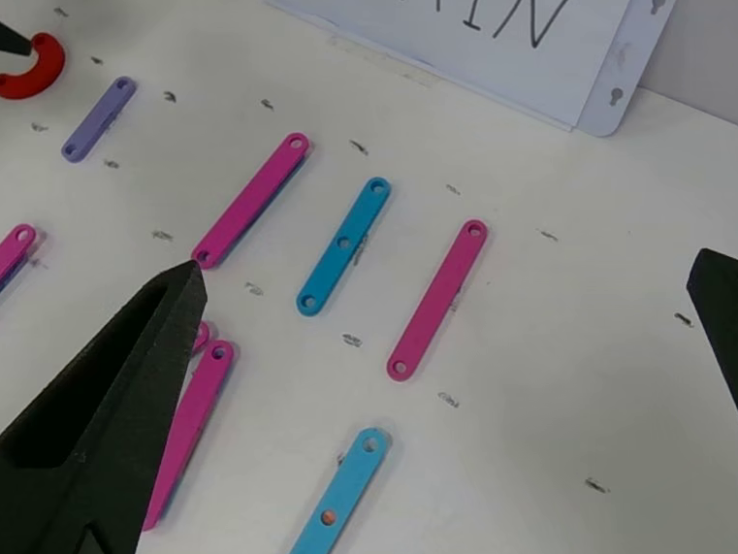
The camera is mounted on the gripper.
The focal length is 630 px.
Input: Which is at less depth: the spot at column 318, row 553 or the spot at column 398, row 204?
Output: The spot at column 318, row 553.
Input: how far the spot at column 668, row 214 from the spot at column 398, row 204
Round it. Don't use digits.
Output: Eight inches.
Input: depth from camera for the spot at column 185, row 51
Round it. Don't use digits.
Output: Twenty-two inches.
Input: Quick one: depth of the spot at column 668, row 214? Round it. Don't use digits.
Output: Seventeen inches.
Input: Looking at this photo, what's the depth of the spot at column 87, row 252? Round it. Don't use digits.
Output: Nineteen inches.
